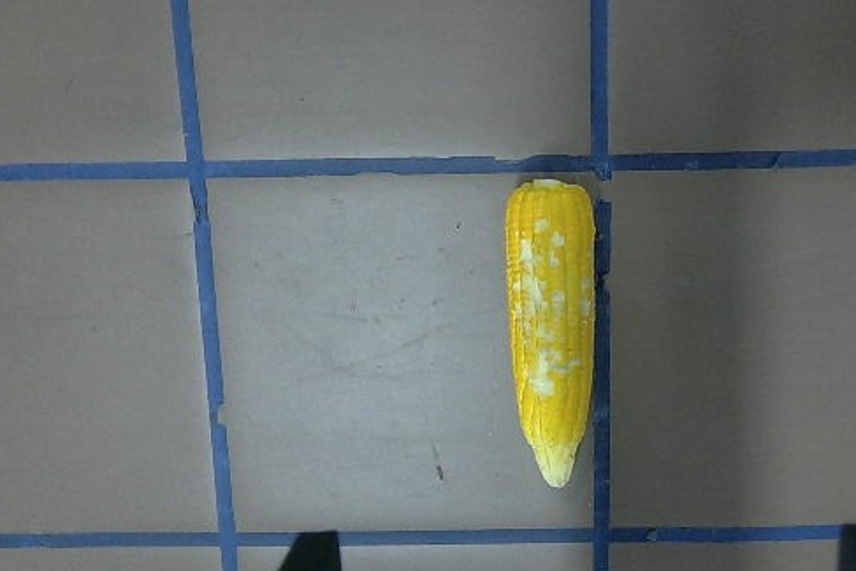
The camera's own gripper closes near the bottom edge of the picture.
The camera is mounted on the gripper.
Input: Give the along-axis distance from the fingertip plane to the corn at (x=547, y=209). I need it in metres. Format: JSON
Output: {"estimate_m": 0.280}
